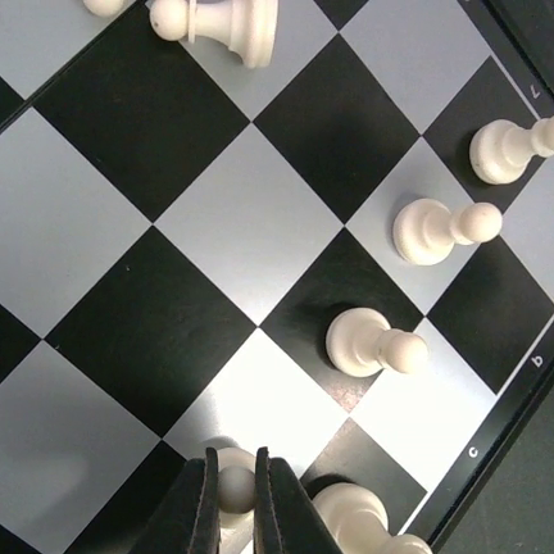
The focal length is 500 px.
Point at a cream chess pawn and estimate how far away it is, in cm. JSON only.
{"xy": [243, 25], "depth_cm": 9.6}
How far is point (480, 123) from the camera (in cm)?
12.8
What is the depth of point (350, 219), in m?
0.117
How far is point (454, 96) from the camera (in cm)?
12.6
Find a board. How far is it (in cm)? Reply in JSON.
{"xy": [103, 231], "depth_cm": 10.0}
